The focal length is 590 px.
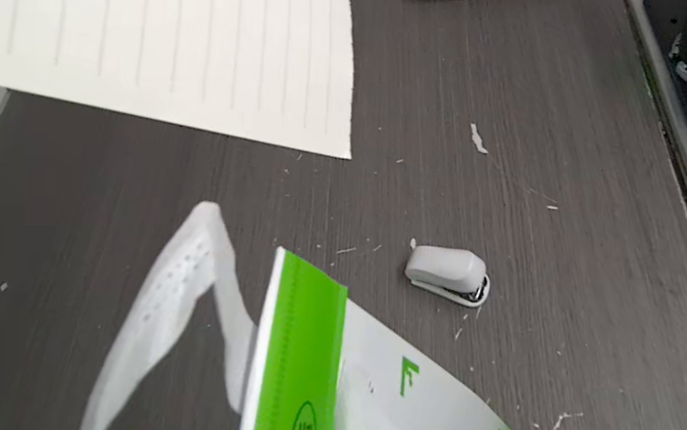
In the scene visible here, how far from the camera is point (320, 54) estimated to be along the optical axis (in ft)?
0.647

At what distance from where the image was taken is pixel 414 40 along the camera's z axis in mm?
605

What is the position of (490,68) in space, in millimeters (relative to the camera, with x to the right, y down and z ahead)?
(142, -133, 560)

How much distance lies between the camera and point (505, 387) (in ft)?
1.366

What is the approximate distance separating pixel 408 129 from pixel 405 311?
16.9 centimetres

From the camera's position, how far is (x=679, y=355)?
400mm

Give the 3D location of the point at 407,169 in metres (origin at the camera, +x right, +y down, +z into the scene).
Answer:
(0.058, -0.040, 0.527)

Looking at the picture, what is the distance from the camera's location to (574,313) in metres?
0.430

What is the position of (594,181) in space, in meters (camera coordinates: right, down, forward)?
(0.204, -0.027, 0.478)

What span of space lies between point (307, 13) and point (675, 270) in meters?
0.357

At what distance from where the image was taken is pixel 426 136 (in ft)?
1.773

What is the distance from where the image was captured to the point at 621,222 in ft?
1.495

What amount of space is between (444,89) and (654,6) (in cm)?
20.5

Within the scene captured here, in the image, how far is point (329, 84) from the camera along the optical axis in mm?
199

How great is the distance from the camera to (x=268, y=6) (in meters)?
0.184
